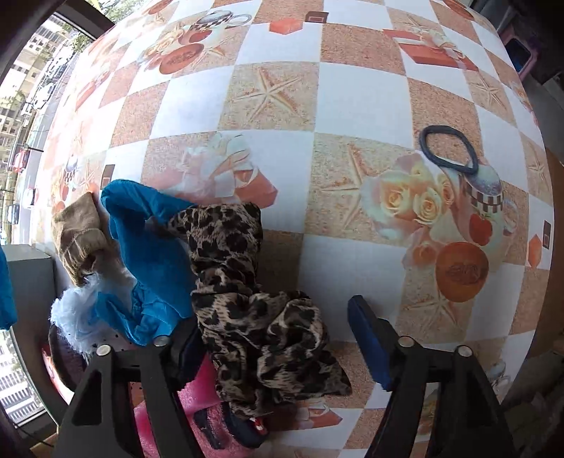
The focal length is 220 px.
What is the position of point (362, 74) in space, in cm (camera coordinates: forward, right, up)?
(10.8, 5.3, 11.3)

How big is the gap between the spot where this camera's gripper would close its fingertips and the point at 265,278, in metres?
0.018

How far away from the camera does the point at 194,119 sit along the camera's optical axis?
13.7cm

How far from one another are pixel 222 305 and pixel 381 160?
112mm

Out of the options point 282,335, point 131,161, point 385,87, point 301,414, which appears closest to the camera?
point 282,335

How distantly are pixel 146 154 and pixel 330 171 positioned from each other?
153mm

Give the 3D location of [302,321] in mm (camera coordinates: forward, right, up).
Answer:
(75, 7, -29)

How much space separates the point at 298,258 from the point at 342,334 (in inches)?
2.17

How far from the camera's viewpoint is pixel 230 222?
3.61 inches

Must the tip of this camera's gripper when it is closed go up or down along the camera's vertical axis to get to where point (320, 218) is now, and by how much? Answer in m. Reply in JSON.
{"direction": "up", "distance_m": 0.049}

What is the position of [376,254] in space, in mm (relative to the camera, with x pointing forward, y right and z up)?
(115, 53, -8)

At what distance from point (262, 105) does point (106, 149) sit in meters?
0.188

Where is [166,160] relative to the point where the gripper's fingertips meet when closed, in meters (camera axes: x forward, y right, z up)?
(0.015, -0.094, 0.100)

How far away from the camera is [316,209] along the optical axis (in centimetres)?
12.2

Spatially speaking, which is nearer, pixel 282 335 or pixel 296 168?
pixel 282 335

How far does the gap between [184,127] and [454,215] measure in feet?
0.653

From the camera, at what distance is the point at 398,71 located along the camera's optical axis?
0.332 feet

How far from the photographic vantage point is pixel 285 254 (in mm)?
127

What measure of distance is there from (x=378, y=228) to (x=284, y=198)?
2.22 inches

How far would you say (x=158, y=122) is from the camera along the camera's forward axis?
145mm

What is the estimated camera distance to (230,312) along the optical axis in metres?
0.075

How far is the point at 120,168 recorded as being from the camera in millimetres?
159

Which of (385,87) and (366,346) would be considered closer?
(366,346)

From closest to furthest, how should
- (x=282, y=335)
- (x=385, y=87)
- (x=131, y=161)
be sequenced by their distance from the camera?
(x=282, y=335) → (x=385, y=87) → (x=131, y=161)

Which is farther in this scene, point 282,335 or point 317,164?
point 317,164

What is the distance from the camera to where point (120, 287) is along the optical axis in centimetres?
14.9

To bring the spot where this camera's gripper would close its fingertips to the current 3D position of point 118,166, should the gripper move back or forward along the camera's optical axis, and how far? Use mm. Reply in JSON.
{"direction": "forward", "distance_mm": 31}
